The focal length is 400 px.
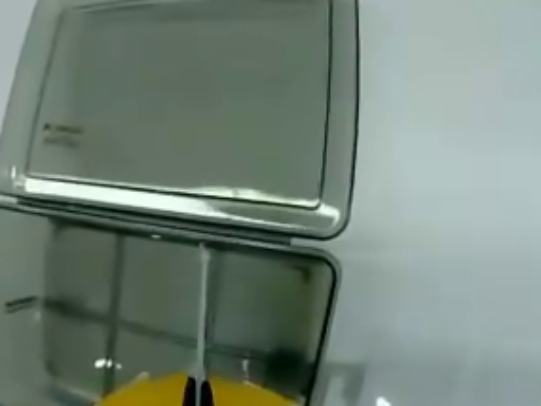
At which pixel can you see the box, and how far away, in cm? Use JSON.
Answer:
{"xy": [48, 323], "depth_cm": 19.8}

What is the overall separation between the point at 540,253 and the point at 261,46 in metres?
0.161

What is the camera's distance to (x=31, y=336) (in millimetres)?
192

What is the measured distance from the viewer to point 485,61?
0.549 ft

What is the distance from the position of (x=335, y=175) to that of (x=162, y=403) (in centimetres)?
9.5

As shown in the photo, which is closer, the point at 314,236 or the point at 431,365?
the point at 314,236

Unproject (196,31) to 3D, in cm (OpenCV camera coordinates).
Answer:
(-3.0, -7.5, 16.3)

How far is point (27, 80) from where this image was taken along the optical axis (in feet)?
0.558

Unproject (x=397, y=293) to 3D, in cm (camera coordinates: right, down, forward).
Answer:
(5.8, 4.0, 17.3)

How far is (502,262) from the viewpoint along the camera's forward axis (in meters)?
0.165

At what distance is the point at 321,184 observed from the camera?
0.148 m

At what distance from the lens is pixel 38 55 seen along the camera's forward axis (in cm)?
17.1

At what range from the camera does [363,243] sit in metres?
0.176

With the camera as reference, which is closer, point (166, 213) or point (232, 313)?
point (166, 213)

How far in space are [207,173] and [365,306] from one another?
91mm

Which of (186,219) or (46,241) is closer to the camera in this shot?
(186,219)

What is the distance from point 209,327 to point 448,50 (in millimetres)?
175

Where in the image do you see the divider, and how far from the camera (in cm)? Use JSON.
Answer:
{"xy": [204, 304], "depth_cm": 18.4}

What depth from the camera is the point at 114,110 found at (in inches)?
6.53
